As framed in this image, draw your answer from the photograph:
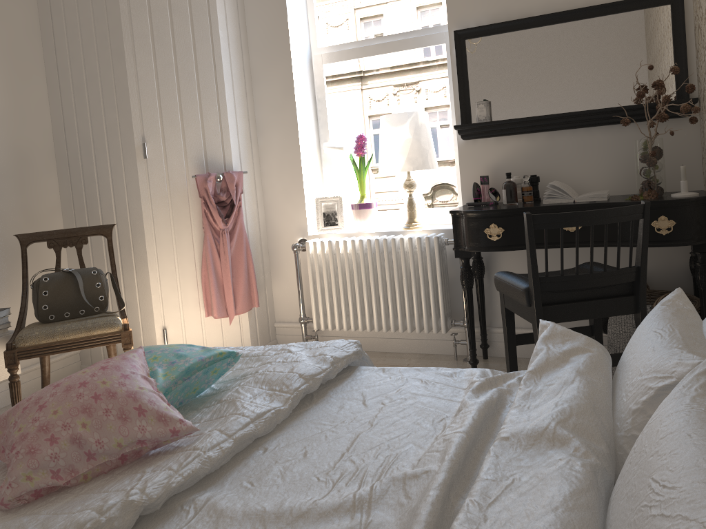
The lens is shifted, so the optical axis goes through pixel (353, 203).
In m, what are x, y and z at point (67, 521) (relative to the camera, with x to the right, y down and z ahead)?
(-0.45, 0.50, 0.96)

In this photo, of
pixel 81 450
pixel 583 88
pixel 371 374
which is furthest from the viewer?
pixel 583 88

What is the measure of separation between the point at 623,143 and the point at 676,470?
2.48m

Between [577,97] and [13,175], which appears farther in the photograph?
[13,175]

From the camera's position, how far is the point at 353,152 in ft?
12.3

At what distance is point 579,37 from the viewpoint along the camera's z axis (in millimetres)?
2944

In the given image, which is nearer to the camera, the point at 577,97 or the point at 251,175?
the point at 577,97

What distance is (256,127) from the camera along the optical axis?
3.73m

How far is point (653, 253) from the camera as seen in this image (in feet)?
9.52

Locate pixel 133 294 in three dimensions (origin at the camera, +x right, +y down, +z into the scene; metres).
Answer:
(-1.22, 0.51, 3.39)

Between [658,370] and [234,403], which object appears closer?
[658,370]

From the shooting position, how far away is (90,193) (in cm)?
345

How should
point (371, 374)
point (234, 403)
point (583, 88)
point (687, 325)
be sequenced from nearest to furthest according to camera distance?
point (687, 325) < point (234, 403) < point (371, 374) < point (583, 88)

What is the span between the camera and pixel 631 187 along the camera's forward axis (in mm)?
2913

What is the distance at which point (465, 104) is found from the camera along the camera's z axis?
319 cm

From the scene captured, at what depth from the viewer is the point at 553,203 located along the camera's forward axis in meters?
2.79

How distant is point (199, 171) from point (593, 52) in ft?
7.05

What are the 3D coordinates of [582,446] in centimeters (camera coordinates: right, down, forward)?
(39, 41, 103)

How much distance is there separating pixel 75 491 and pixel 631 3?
114 inches

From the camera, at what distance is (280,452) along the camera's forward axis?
1284 mm

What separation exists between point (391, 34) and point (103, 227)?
6.40 feet

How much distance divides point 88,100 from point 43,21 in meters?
0.56

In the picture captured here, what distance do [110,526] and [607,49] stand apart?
2.80m
